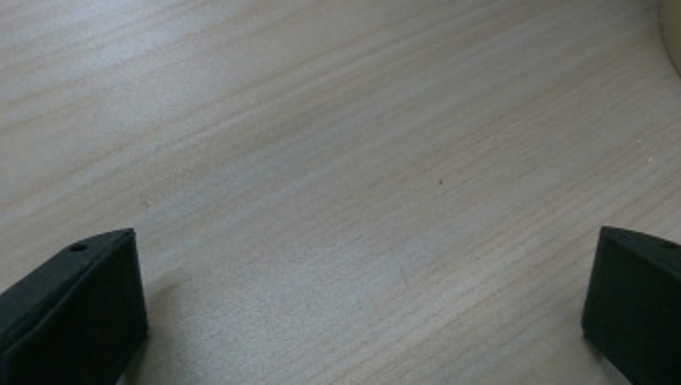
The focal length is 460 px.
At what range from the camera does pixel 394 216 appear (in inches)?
5.26

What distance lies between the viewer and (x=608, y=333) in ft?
0.296

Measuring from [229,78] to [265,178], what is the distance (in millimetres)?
42

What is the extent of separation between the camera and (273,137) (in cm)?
14.5

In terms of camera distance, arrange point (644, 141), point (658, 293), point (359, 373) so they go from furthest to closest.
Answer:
point (644, 141), point (359, 373), point (658, 293)

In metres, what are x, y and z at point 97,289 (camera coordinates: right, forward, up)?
(-0.040, 0.072, -0.016)

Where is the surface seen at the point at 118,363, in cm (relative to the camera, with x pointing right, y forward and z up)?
(-4.0, 7.9, -3.1)

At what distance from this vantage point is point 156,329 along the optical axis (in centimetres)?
11.4

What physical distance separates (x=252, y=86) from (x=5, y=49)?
0.091 meters

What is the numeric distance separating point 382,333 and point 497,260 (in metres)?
0.039

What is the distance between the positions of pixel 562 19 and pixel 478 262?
0.359ft

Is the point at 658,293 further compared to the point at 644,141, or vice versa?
the point at 644,141

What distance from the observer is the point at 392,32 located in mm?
171

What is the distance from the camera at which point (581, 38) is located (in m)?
0.174

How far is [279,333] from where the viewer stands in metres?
0.115

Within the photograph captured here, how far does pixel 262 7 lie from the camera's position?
0.174m

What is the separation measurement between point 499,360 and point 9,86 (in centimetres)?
17.5

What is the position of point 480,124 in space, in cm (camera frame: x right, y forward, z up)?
(4.6, 15.2, 2.2)

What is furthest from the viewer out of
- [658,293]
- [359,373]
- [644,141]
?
[644,141]

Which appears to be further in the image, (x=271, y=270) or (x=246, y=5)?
(x=246, y=5)

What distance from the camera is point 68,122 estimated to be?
14.5 cm

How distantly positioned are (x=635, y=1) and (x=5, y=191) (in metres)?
0.235
